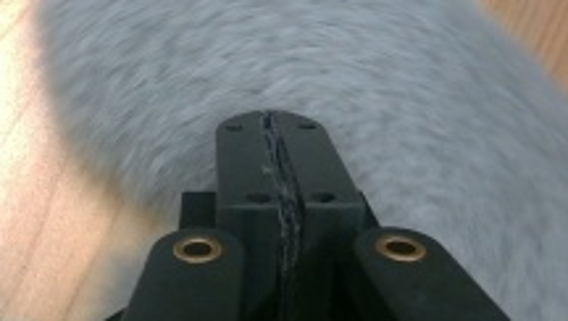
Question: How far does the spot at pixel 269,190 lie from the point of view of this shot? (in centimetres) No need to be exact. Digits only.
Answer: 8

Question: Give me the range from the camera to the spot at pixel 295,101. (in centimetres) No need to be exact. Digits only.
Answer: 11

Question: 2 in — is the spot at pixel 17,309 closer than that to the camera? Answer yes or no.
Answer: No.

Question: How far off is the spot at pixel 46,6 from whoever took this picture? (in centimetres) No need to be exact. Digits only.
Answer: 13

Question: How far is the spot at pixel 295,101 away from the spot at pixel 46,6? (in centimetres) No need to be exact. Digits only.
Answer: 6

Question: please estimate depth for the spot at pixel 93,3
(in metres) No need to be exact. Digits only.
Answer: 0.12

